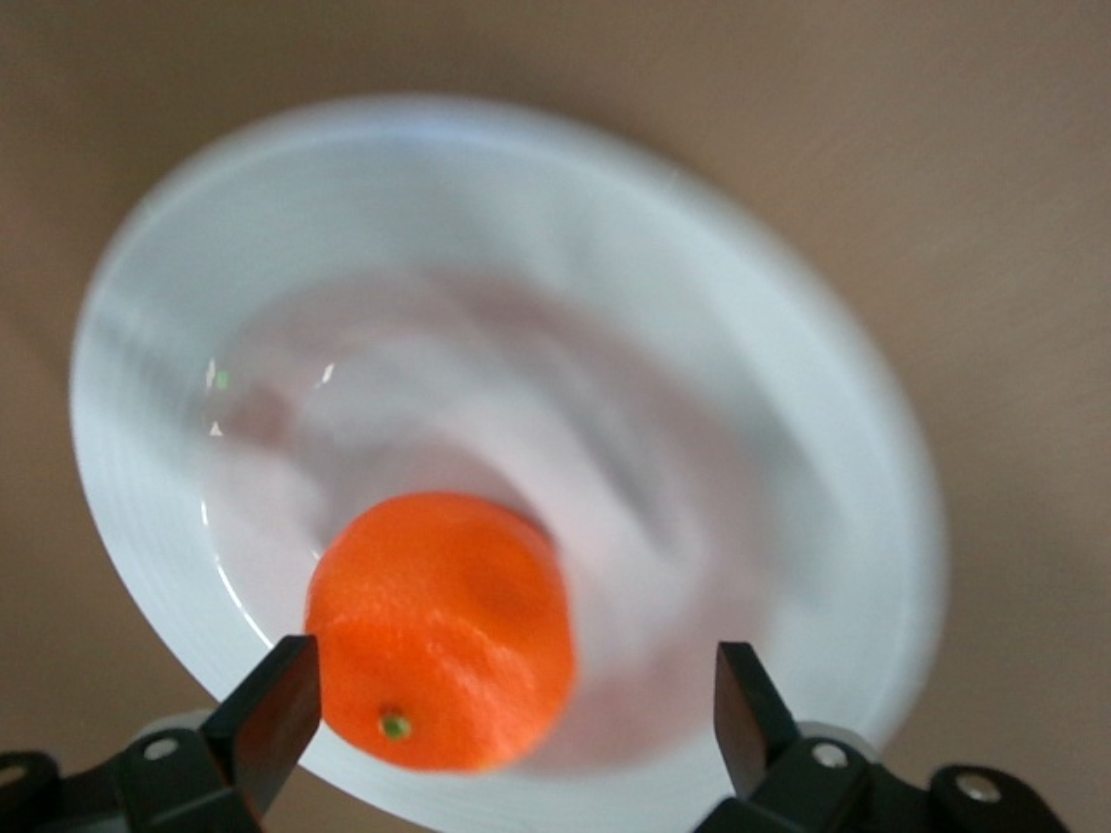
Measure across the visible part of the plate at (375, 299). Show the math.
Actual size ≈ 22.3 cm
Opposite edges: (78, 465), (929, 465)
Apparent size = 929 - 78 = 851 px
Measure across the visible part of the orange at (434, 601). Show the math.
Actual size ≈ 6.9 cm
Opposite edges: (413, 495), (468, 771)
Apparent size = sqrt((468 - 413)^2 + (771 - 495)^2) = 281 px
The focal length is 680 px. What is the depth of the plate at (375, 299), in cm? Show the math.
Depth = focal length * actual size / apparent size = 680 * 22.3 / 851 = 17.8 cm
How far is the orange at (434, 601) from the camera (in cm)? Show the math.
Depth = focal length * actual size / apparent size = 680 * 6.9 / 281 = 16.7 cm
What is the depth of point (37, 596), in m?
0.265
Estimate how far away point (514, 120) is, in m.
0.142
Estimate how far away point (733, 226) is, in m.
0.141
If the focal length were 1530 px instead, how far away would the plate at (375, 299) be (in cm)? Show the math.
Depth = focal length * actual size / apparent size = 1530 * 22.3 / 851 = 40.1 cm
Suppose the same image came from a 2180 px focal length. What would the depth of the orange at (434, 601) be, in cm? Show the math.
Depth = focal length * actual size / apparent size = 2180 * 6.9 / 281 = 53.5 cm
